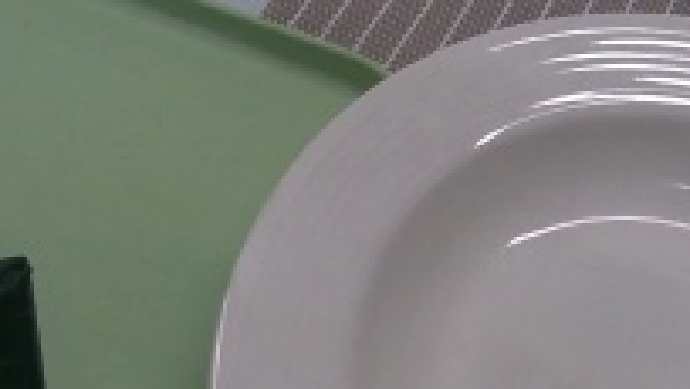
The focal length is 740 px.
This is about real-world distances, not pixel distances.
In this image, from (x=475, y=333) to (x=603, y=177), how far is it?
5.8cm

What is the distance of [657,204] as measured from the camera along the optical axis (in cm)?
20.5

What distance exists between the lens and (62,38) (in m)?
0.26

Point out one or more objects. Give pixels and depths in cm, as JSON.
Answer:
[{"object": "plate", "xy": [634, 302], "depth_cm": 19.2}]

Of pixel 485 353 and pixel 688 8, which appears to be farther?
pixel 688 8

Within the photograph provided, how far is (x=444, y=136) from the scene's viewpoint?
0.647 ft

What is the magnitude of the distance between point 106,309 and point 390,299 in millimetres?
82

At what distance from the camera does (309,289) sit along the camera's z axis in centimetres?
17.4

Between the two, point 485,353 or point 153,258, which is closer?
point 485,353

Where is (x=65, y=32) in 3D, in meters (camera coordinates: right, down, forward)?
(-0.100, -0.058, 0.264)

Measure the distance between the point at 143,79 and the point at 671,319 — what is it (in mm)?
179

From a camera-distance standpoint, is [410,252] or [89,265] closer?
[410,252]

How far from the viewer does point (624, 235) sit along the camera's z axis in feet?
0.66

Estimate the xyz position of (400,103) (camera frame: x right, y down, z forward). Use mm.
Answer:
(15, -24, 200)

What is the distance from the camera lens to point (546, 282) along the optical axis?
19.5 cm

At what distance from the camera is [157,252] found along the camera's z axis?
214 millimetres

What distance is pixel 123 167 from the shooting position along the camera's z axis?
0.758 feet

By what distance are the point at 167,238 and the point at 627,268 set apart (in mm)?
130
